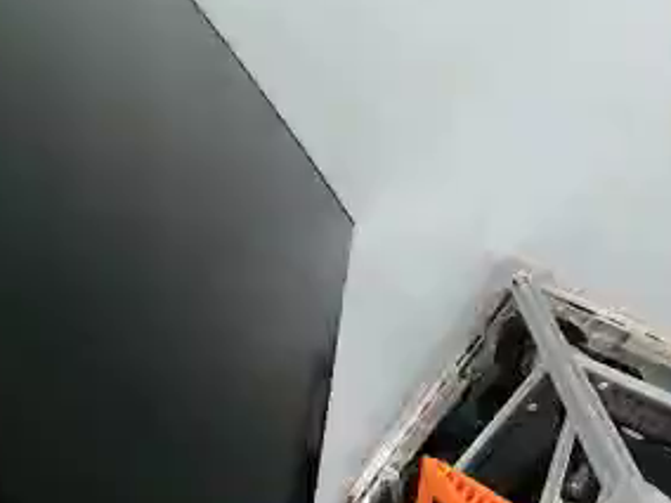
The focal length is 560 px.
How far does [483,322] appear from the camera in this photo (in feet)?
2.957

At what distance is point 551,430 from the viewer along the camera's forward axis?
0.617 meters

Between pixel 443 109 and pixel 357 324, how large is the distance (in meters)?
0.337

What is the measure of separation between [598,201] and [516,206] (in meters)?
0.097

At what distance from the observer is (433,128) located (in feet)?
2.774

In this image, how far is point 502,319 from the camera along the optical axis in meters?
0.851

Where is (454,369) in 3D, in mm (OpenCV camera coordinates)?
(177, 182, 907)

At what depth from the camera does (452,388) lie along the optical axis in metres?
0.909

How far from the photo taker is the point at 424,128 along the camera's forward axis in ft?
2.776

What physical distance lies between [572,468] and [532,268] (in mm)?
426

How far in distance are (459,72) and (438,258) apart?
0.825ft

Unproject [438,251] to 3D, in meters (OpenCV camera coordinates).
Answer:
(0.144, 0.005, 0.903)

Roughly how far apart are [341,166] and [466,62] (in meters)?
0.194

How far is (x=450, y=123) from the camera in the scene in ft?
2.758

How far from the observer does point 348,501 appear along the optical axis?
997 millimetres

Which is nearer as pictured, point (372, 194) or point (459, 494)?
point (459, 494)

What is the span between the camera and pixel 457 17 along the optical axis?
31.44 inches

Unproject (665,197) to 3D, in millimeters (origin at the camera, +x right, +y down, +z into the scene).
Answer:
(407, -60, 858)

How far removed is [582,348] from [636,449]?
0.260 metres
